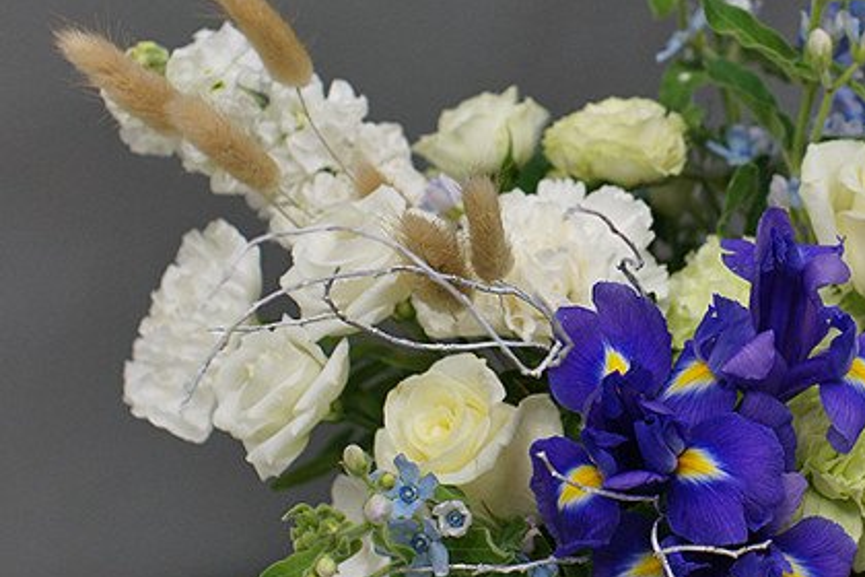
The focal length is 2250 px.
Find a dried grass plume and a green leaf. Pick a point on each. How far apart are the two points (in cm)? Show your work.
Dried grass plume: pixel (258, 25), depth ≈ 68.7 cm
Green leaf: pixel (752, 36), depth ≈ 73.5 cm
Gap across the image ≈ 15.3 cm
Depth gap = 73.5 - 68.7 = 4.8 cm
Straight-line distance = √(gap across the image² + depth gap²) = √(15.3² + 4.8²) = 16.0 cm
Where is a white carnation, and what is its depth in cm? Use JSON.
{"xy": [190, 328], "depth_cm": 72.5}
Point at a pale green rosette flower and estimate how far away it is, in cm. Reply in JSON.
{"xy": [863, 479], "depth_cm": 66.3}
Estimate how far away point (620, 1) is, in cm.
88.8
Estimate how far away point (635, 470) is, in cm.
63.8
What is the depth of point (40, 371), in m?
0.854
